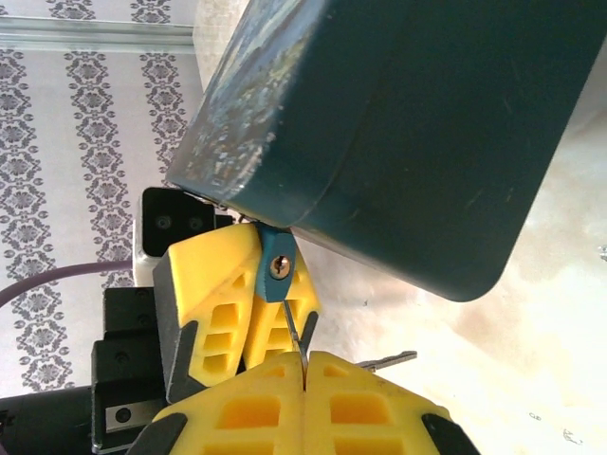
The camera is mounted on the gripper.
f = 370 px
The distance from the camera to the padlock at (x=275, y=271) is 131 millimeters.
The estimated depth of the point at (x=414, y=382) from the camera is 247 millimeters.
The range from the camera to the point at (x=54, y=67) is 689 millimeters.
The actual distance between the padlock at (x=275, y=271) and the point at (x=54, y=67) is close to 788 millimeters.
In the depth comparison of the point at (x=314, y=339) and the point at (x=408, y=338), the closer one is the point at (x=408, y=338).
In terms of distance to the camera, between the point at (x=567, y=404) and the point at (x=463, y=167) the larger belongs to the point at (x=567, y=404).
The distance between the camera and the point at (x=371, y=123) comes out to 83 millimeters.
Going straight from the point at (x=371, y=123) to the point at (x=408, y=338) covers 197 millimeters.
